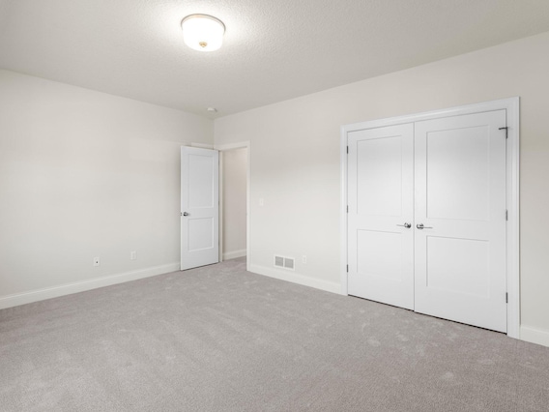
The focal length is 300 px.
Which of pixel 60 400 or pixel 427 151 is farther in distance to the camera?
pixel 427 151

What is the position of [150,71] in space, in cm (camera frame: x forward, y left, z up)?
(336, 143, 155)

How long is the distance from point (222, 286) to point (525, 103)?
12.6 ft

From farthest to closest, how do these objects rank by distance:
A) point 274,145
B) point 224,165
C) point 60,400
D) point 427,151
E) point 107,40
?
1. point 224,165
2. point 274,145
3. point 427,151
4. point 107,40
5. point 60,400

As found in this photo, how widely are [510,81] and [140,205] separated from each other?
15.5ft

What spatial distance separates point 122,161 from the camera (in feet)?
14.2

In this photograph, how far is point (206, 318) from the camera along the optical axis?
3072 millimetres

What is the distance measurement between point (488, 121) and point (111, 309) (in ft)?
14.3

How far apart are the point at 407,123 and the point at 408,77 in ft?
1.66

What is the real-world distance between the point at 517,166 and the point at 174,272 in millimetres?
4629

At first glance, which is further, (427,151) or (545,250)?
(427,151)

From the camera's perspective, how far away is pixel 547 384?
2108mm

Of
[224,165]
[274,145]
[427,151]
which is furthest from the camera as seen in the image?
[224,165]

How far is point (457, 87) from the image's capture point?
122 inches

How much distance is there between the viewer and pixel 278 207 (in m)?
4.62

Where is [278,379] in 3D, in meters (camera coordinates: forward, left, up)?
(2.08, -0.03, -1.21)

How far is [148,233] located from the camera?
15.3 ft

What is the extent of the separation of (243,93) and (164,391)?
11.8 feet

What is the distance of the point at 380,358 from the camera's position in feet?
7.84

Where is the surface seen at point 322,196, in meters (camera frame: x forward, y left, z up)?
(4.09, -0.64, 0.13)

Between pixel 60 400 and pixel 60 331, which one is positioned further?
pixel 60 331

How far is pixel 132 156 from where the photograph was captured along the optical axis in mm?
4447

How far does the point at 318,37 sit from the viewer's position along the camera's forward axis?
2.70m
